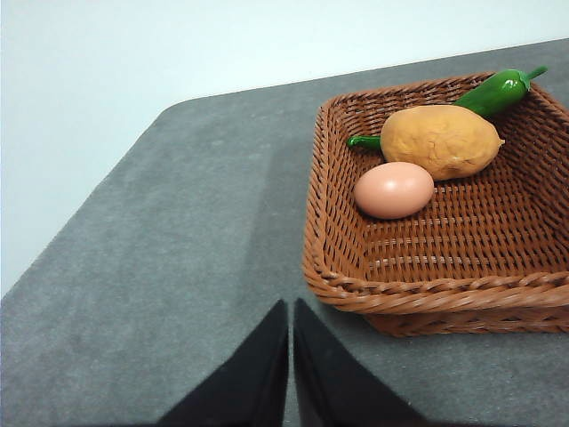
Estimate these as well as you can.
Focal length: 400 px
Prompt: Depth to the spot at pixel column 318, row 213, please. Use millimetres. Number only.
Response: 254

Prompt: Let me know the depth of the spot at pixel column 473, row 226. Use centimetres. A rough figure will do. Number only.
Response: 30

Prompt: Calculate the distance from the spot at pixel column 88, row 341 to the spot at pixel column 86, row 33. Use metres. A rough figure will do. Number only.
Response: 0.59

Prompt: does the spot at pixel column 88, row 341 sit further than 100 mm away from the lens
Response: Yep

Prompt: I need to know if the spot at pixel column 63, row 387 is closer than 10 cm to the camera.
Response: Nope

